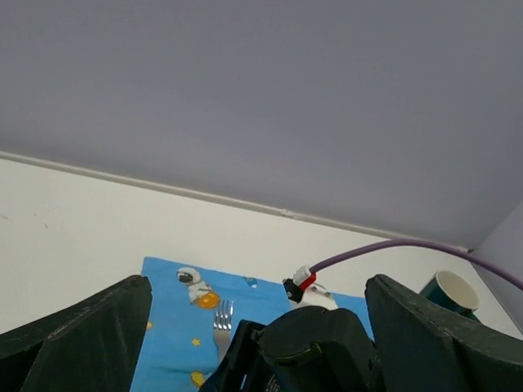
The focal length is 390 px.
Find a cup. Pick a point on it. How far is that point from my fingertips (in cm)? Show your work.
Where the fingertips would meet: at (258, 281), depth ~ 14.9 cm
Cup: at (446, 290), depth ~ 62.5 cm
Ahead = object depth - fingertip depth = 62.5 - 14.9 = 47.6 cm
Right of the fingertips ~ 28.1 cm
Down from the fingertips ~ 6.6 cm
Straight-line distance = sqrt(ahead**2 + right**2 + down**2) = sqrt(47.6**2 + 28.1**2 + 6.6**2) = 55.7 cm
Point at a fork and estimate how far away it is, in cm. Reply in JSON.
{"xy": [223, 318], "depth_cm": 54.7}
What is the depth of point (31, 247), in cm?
51.6
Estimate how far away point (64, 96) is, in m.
0.60
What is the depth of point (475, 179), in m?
0.86
